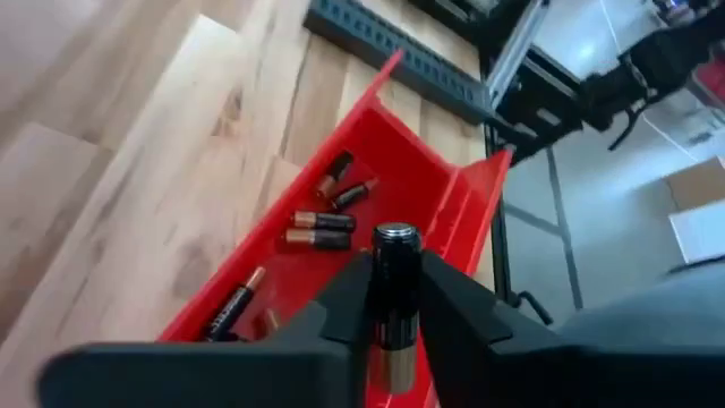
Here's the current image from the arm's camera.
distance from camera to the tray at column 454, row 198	0.296 m
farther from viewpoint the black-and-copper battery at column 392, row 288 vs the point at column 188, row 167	The point at column 188, row 167
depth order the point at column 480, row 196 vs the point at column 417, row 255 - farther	The point at column 480, row 196
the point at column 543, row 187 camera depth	1.982 m
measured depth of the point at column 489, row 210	0.245 m
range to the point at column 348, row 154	0.295 m
